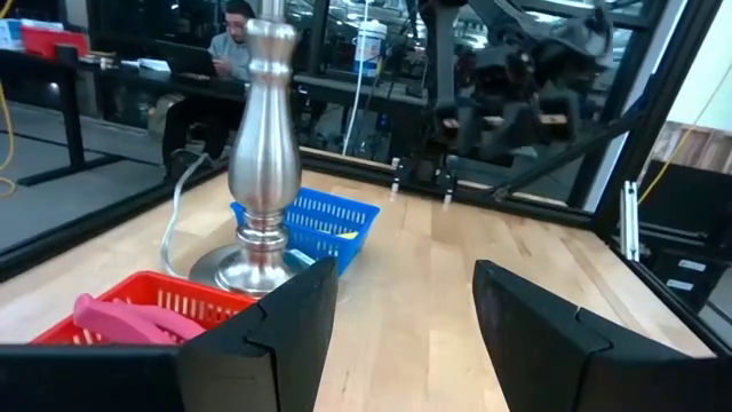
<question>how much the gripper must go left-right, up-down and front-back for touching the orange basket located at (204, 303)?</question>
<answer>left by 5.3 in, then down by 4.2 in, then forward by 5.6 in</answer>
